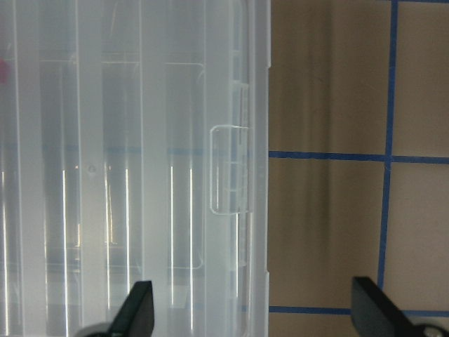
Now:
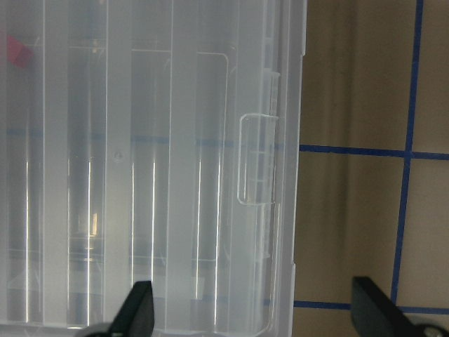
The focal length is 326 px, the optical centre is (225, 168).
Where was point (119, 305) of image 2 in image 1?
[97, 315]
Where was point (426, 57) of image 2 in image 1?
[404, 60]
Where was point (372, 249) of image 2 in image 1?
[355, 254]
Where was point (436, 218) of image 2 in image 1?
[418, 222]
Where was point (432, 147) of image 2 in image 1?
[413, 151]
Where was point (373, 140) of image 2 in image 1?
[353, 145]
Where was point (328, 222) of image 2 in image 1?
[310, 228]
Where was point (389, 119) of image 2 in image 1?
[369, 124]
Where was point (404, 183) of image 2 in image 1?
[385, 187]
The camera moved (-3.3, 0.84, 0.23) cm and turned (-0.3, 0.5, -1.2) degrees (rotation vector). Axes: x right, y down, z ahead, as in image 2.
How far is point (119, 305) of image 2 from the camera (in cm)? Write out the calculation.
Match in image 1: (97, 315)
Lens distortion: small
Without the rotation = (97, 315) rotated by (0.3, -0.5, 1.2) degrees = (91, 311)
Shift in x = 91 − 119 = -28 px
Pixels from centre = 91 − 225 = -134 px
Depth = (focal length × move right − pixels from centre × move ahead) ÷ shift = (326 × (-3.3) − (-134) × 0.23) ÷ (-28) = (-1075.8 − (-30.82)) ÷ (-28) = -1044.98 ÷ (-28) = 37.3 cm
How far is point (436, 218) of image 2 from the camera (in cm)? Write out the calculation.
Match in image 1: (418, 222)
Lens distortion: small
Without the rotation = (418, 222) rotated by (0.3, -0.5, 1.2) degrees = (413, 224)
Shift in x = 413 − 436 = -23 px
Pixels from centre = 413 − 225 = 188 px
Depth = (focal length × move right − pixels from centre × move ahead) ÷ shift = (326 × (-3.3) − 188 × 0.23) ÷ (-23) = (-1075.8 − 43.24) ÷ (-23) = -1119.04 ÷ (-23) = 48.7 cm
